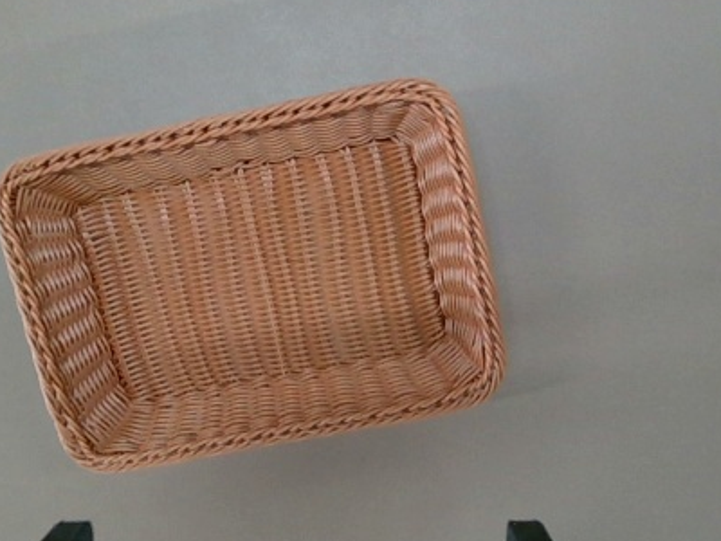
Camera-to-surface at column 226, row 489 range? Answer in a sentence. Answer: The estimated depth of the surface at column 226, row 489 from the camera is 590mm.
Do you have the tape in sight? (Y/N) Answer: N
Is it the case that the surface at column 229, row 495 lies farther from the camera than the brown basket @ column 246, row 132? (Y/N)
It may not be in the frame, in which case answer "skip". Answer: Y
